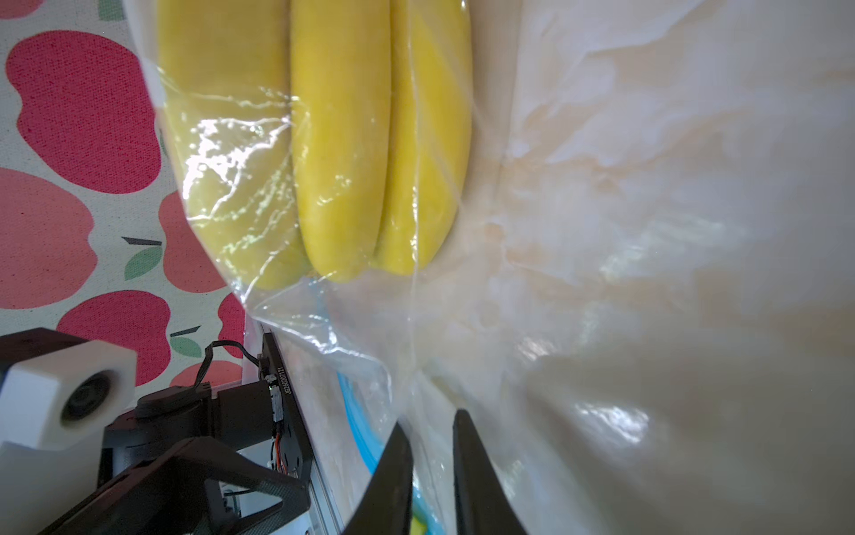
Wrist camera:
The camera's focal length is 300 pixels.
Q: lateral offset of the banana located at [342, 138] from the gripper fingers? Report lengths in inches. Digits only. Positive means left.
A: 1.1
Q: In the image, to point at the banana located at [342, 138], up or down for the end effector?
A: up
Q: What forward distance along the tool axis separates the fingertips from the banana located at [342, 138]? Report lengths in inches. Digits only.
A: 1.3
